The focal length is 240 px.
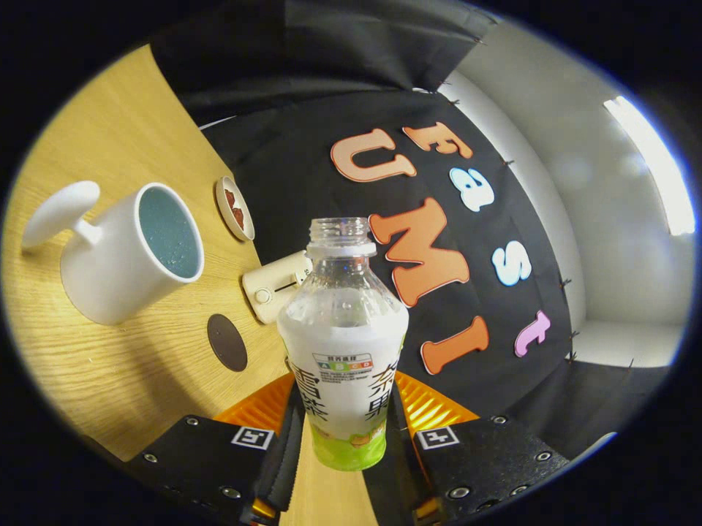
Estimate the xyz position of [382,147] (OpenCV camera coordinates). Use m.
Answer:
(0.131, -0.546, 0.878)

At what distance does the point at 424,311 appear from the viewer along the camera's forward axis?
75.0 cm

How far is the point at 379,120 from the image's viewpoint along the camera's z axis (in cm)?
91.9

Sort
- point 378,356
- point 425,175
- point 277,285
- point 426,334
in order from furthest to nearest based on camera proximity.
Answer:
point 425,175
point 426,334
point 277,285
point 378,356

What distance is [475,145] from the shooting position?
1032 mm

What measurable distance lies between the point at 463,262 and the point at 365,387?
2.710ft

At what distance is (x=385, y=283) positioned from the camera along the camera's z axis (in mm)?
748

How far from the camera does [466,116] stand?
45.08 inches

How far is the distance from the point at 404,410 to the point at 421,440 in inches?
1.16

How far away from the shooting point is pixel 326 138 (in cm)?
84.7

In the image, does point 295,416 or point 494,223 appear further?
point 494,223

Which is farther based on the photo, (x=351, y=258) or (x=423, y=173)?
(x=423, y=173)

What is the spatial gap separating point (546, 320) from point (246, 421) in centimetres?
131.1

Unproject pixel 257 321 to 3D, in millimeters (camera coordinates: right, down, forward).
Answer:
(-179, 127, 423)

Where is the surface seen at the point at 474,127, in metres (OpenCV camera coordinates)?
(0.766, -0.975, 1.107)

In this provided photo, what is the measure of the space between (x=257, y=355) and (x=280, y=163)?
2.503 ft

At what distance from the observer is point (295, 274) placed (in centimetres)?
44.1

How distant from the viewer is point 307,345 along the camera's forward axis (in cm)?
8.3

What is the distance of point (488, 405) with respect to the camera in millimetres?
720

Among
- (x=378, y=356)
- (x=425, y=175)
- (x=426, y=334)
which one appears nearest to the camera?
(x=378, y=356)

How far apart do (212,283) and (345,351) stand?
0.313 m

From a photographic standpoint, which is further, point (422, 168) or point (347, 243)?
point (422, 168)

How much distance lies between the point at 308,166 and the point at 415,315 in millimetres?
708
